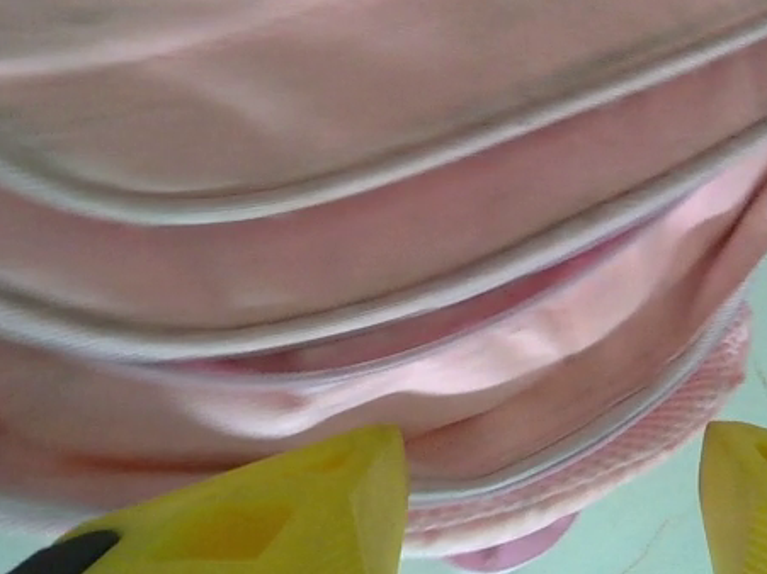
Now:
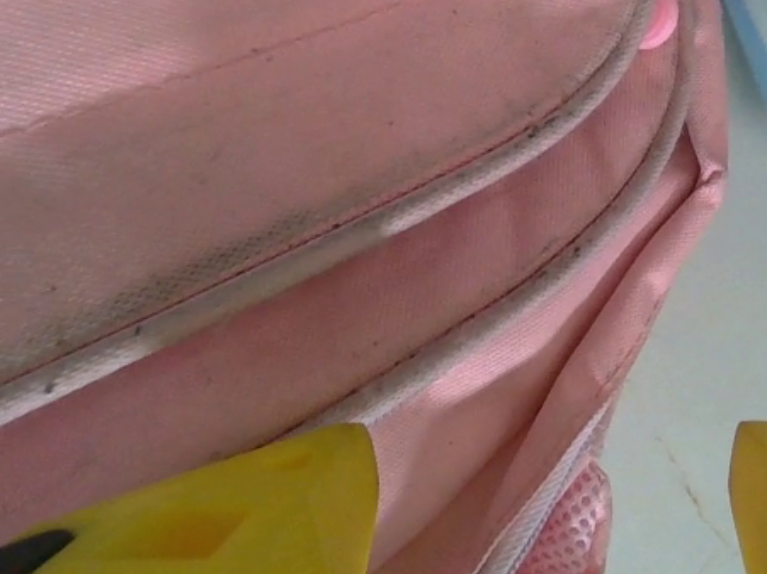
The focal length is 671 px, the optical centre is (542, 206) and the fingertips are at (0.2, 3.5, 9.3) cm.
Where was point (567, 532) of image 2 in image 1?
[721, 345]
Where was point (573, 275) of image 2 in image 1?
out of view
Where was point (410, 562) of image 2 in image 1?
[634, 338]
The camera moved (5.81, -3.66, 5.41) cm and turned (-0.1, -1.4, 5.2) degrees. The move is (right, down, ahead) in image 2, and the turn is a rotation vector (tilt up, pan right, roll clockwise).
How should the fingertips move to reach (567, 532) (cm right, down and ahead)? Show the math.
Same point in image 1: (721, 345)
Lens distortion: small
Corrected for the turn = (721, 345) rotated by (0.1, 1.4, -5.2) degrees = (751, 327)
Disparity in y = 327 − 532 = -205 px
Pixels from centre = 327 − 206 = 121 px
Depth = (focal length × move down − pixels from centre × move ahead) ÷ disparity = (671 × (-3.66) − 121 × 5.41) ÷ (-205) = (-2455.86 − 654.61) ÷ (-205) = -3110.47 ÷ (-205) = 15.2 cm
Right of the camera = (x − centre x) × depth ÷ focal length = (567 − 542) × 15.2 ÷ 671 = 0.6 cm
Down from the camera = (y − centre y) × depth ÷ focal length = (532 − 206) × 15.2 ÷ 671 = 7.4 cm
Offset = (right, down, depth) − fingertips = (0.6, 7.4, 15.2) − (0.2, 3.5, 9.3) = (0.4, 3.9, 5.9) cm
Between the fingers? no
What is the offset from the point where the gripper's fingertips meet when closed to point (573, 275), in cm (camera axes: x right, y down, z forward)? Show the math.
Same point in image 1: out of view, so can't triangulate
Estimated depth ≈ 13.0 cm
Right of the camera = (x − centre x) × depth ÷ focal length = (573 − 542) × 13.0 ÷ 671 = 0.6 cm
Down from the camera = (y − centre y) × depth ÷ focal length = (275 − 206) × 13.0 ÷ 671 = 1.3 cm
Offset = (right, down, depth) − fingertips = (0.6, 1.3, 13.0) − (0.2, 3.5, 9.3) = (0.4, -2.2, 3.7) cm
Between the fingers? no
